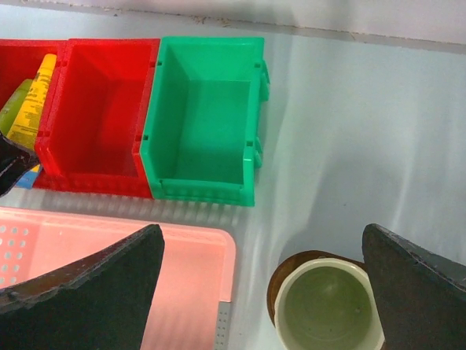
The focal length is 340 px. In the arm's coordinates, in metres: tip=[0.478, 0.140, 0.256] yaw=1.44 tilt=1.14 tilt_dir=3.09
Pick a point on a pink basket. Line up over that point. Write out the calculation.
Pink basket: at (24, 241)
Where the gripper would land: (297, 257)
Offset right in the image ≈ -0.337 m
Offset up in the image ≈ 0.021 m
Image right, in the arm's axes = (cos(yaw), sin(yaw)) = (cos(1.44), sin(1.44)) = (0.130, 0.991)
Image up, in the arm's axes = (-sin(yaw), cos(yaw)) = (-0.991, 0.130)
Move = offset right * image right + offset up * image up = -0.337 * (0.130, 0.991) + 0.021 * (-0.991, 0.130) = (-0.065, -0.331) m
Goal = tip + move = (0.478, 0.140) + (-0.065, -0.331) = (0.413, -0.191) m
Length of the move = sqrt((-0.065)^2 + (-0.331)^2) = 0.337 m
Lined up to begin with (within 0.02 m)? 0.337 >= 0.02, so no
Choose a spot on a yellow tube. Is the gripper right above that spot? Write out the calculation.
Yellow tube: at (24, 129)
Where the gripper would land: (297, 257)
Offset right in the image ≈ -0.315 m
Offset up in the image ≈ 0.148 m
Image right, in the arm's axes = (cos(yaw), sin(yaw)) = (cos(1.44), sin(1.44)) = (0.130, 0.991)
Image up, in the arm's axes = (-sin(yaw), cos(yaw)) = (-0.991, 0.130)
Move = offset right * image right + offset up * image up = -0.315 * (0.130, 0.991) + 0.148 * (-0.991, 0.130) = (-0.188, -0.293) m
Goal = tip + move = (0.478, 0.140) + (-0.188, -0.293) = (0.290, -0.153) m
Length of the move = sqrt((-0.188)^2 + (-0.293)^2) = 0.348 m
Lined up (within 0.02 m)? 0.348 >= 0.02, so no
